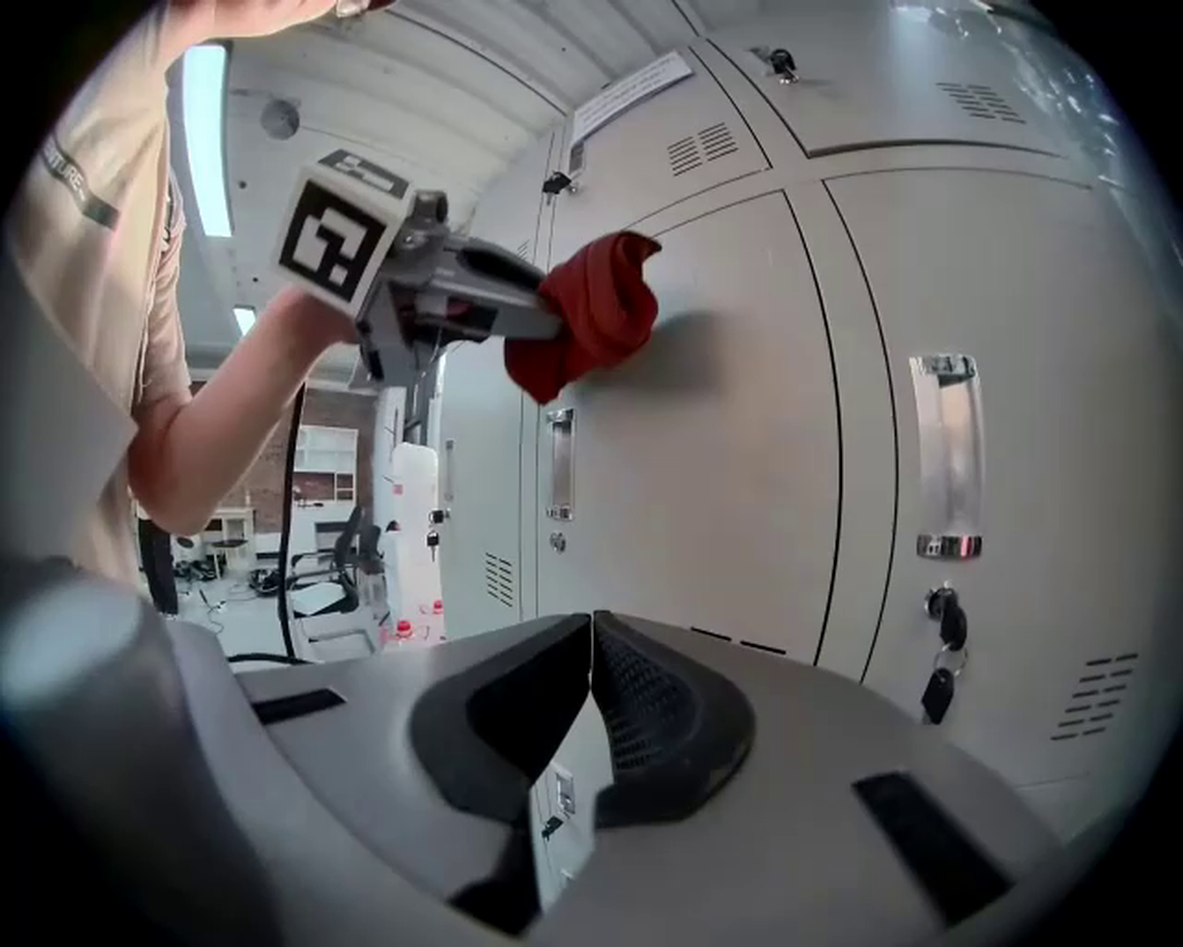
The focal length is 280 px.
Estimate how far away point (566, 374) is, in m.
0.215
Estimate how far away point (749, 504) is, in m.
0.158
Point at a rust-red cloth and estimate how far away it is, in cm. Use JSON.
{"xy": [605, 304], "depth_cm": 13.0}
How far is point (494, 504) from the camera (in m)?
0.350
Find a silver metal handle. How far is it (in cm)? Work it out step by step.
Location: (561, 507)
Edge pixels: (560, 411), (560, 518)
Apparent size = 518 - 411 = 107 px
True size ~ 10.5 cm
Distance = focal length * true size / apparent size = 280 * 10.5 / 107 = 27.5 cm
